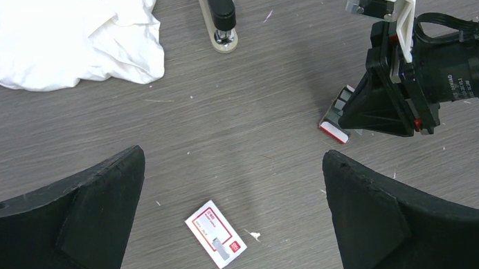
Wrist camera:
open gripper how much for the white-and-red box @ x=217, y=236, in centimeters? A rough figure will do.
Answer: I'd put it at 4 centimeters.
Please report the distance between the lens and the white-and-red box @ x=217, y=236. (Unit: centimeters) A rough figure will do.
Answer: The depth is 34 centimeters.
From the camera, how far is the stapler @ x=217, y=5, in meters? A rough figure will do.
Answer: Around 0.35 meters.
